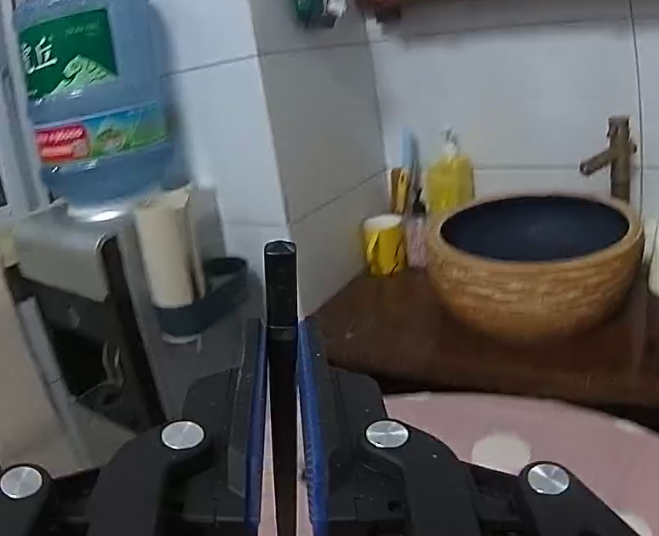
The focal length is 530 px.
Of pixel column 83, row 14 and pixel column 54, row 400, is the latter farther from the camera? True or false?
true
If I'm looking through this camera, how far away is pixel column 235, row 515? In centimetres, please.
6.8 centimeters
distance from pixel column 54, row 400 to pixel column 83, row 14? In centimetres, please.
82.5 centimeters
How far back from the lens is pixel column 480, row 312? In centimetres, please.
76.0 centimeters
I'd like the distance from the camera to pixel column 367, row 190. In centimetres, please.
113.1 centimeters
Report the depth value at pixel column 519, row 120. In centimetres, please.
100.7 centimeters
i need the depth for pixel column 255, row 309
In centimetres, please.
104.6 centimeters
